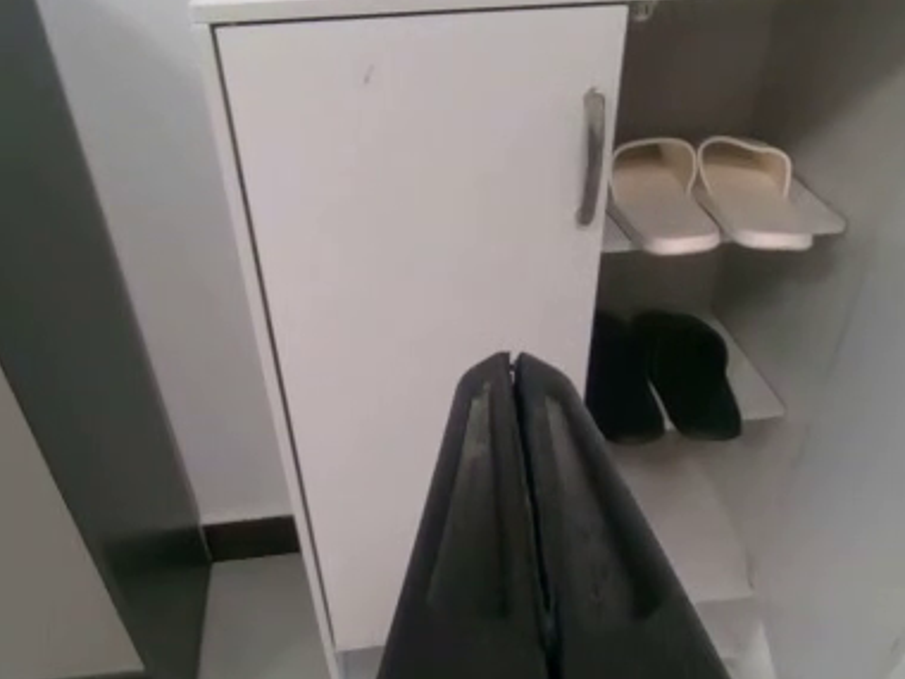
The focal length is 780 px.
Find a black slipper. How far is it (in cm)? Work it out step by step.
Position in the image: (682, 344)
Opposite edges: (652, 387), (725, 364)
Apparent size = sqrt((725 - 652)^2 + (387 - 364)^2) = 77 px
Physical size: about 8.0 cm
Depth = focal length * physical size / apparent size = 780 * 8.0 / 77 = 81.0 cm
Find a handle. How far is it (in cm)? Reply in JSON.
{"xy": [591, 96], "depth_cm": 47.8}
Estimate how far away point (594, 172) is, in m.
0.506
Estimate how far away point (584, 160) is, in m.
0.508
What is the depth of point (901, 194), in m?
0.570
